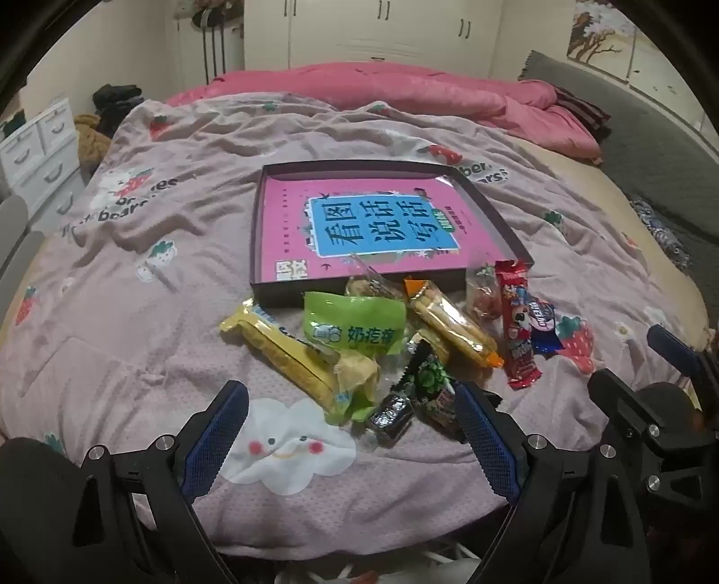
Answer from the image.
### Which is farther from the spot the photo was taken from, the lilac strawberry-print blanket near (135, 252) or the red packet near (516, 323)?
lilac strawberry-print blanket

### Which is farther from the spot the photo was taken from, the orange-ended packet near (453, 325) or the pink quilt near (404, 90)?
pink quilt

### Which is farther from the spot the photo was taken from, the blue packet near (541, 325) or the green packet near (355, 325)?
blue packet

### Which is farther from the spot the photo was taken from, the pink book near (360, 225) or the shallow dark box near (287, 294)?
pink book

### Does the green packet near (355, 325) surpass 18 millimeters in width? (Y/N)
Y

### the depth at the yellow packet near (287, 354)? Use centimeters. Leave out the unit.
19.6

